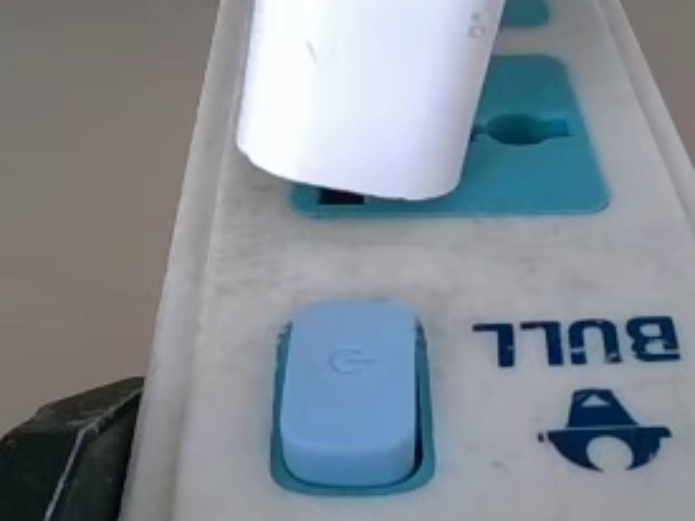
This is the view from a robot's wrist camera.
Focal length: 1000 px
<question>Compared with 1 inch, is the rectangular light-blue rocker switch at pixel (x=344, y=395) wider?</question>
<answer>No</answer>
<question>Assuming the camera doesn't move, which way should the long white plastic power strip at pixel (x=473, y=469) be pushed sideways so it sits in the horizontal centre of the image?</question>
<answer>Left</answer>
